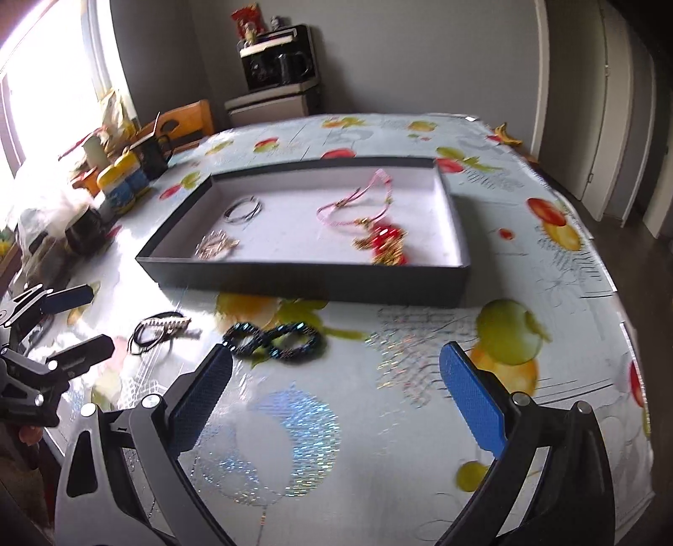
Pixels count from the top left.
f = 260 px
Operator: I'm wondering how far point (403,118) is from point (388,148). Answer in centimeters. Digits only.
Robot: 22.1
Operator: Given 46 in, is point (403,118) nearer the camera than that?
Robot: yes
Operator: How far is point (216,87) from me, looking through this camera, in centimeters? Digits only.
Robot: 116.8
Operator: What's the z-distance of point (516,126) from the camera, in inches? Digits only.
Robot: 41.2
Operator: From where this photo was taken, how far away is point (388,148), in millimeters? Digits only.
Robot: 383
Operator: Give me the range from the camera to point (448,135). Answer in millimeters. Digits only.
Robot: 411
